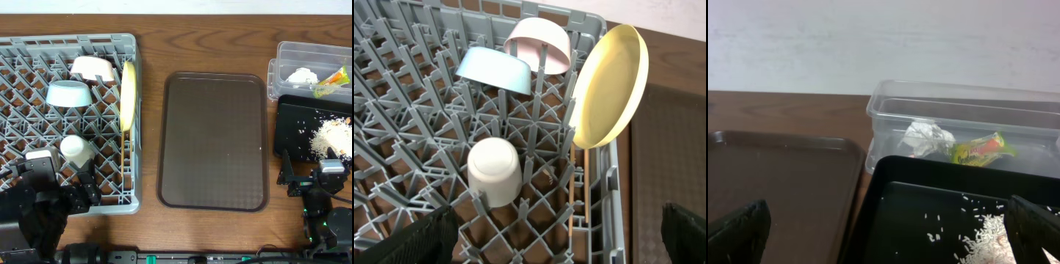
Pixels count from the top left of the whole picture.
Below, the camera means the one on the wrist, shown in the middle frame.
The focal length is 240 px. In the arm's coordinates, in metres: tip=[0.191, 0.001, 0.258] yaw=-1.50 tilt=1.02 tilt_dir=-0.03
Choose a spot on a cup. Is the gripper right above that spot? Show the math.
Cup: at (494, 172)
Where the gripper would land: (522, 259)
Error right in the image ≈ -0.043 m
Error up in the image ≈ 0.079 m
Image right, in the arm's axes = (cos(yaw), sin(yaw)) = (cos(-1.50), sin(-1.50)) = (0.071, -0.997)
Image up, in the arm's axes = (-sin(yaw), cos(yaw)) = (0.997, 0.071)
Move = error right × image right + error up × image up = -0.043 × (0.071, -0.997) + 0.079 × (0.997, 0.071) = (0.076, 0.048) m
Target = tip + move = (0.191, 0.001) + (0.076, 0.048) = (0.267, 0.049) m
Distance to move = √(0.076² + 0.048²) = 0.090 m
Lined up (within 0.02 m)? 0.090 ≥ 0.02, so no
